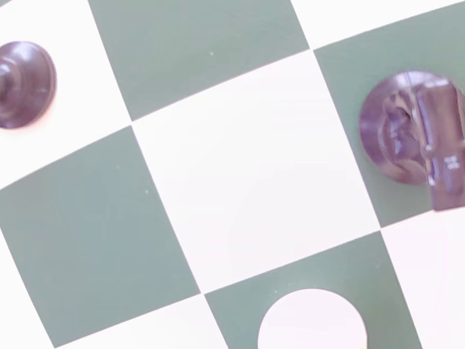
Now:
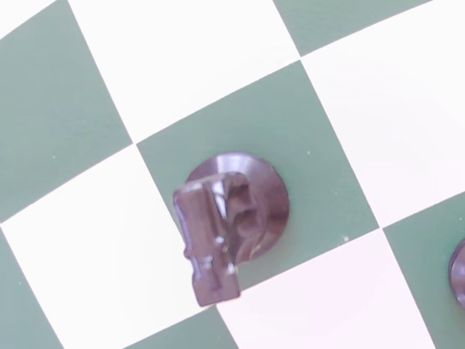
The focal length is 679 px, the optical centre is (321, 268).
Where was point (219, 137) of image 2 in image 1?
[406, 55]
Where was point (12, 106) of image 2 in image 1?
out of view
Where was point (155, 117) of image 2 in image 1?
[336, 26]
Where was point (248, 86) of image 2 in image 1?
[440, 7]
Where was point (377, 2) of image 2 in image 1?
out of view
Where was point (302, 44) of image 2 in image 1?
out of view
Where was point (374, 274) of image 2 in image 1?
out of view
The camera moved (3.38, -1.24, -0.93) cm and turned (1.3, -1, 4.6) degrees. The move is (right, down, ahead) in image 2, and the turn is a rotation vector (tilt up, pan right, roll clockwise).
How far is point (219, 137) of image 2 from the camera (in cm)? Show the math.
Same point in image 1: (406, 55)
Lens distortion: too large to triangulate
Estimated depth ≈ 12.6 cm
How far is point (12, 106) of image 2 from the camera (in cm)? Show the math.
Same point in image 1: out of view, so can't triangulate
Estimated depth ≈ 12.4 cm
